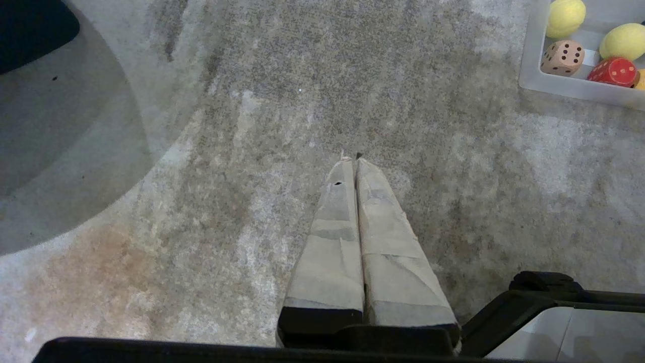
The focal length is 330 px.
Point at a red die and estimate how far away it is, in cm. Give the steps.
Position in the image: (612, 72)
Edge pixels: (610, 84), (615, 57)
Size in pixels = √((615 - 610)² + (84 - 57)²) = 27 px
True size ≈ 4.7 cm
Distance from the camera = focal length · true size / size in pixels = 330 · 4.7 / 27 = 57.4 cm
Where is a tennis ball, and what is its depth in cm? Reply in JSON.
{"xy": [565, 17], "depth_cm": 55.5}
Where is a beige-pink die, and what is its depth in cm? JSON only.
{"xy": [563, 58], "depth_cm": 55.9}
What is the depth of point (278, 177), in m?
0.61
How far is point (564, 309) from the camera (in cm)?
33.9
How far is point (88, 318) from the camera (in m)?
0.60
